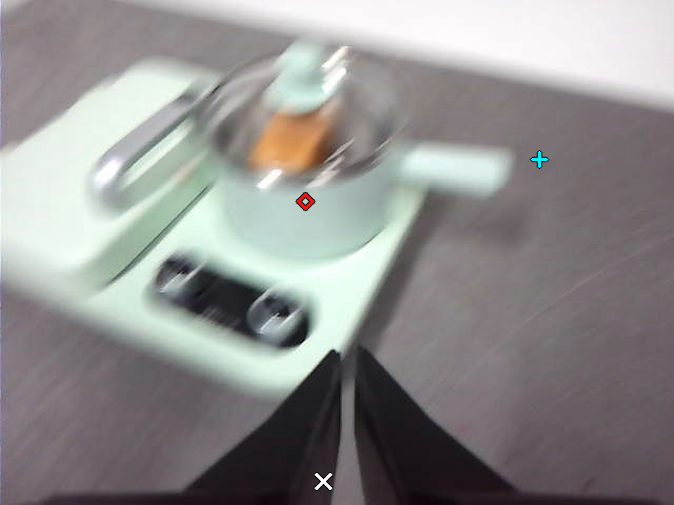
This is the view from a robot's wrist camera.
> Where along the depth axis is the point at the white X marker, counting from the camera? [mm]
93
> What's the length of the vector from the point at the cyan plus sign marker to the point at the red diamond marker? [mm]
359
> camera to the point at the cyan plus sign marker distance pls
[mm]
572
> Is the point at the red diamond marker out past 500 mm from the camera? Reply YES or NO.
NO
